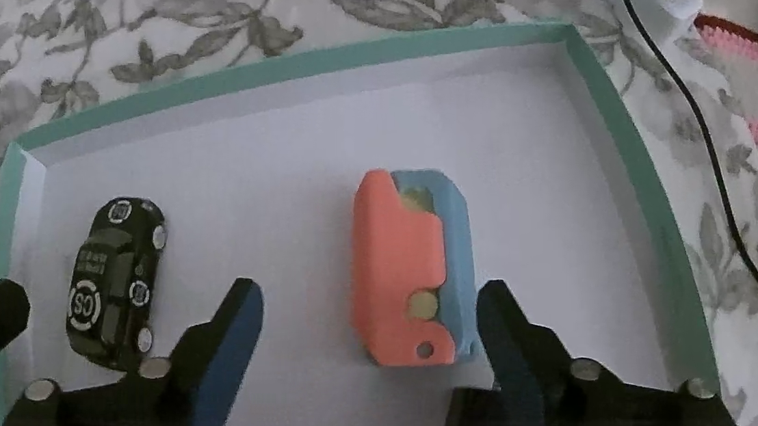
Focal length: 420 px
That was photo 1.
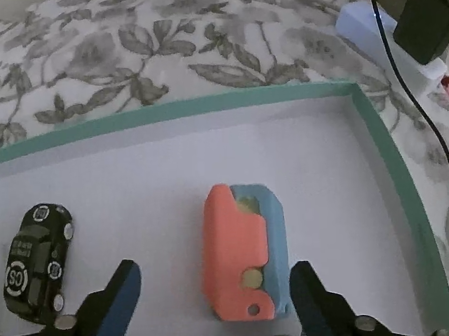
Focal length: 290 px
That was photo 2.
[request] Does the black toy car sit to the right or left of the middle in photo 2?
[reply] Left.
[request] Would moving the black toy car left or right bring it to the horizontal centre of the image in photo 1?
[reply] Right.
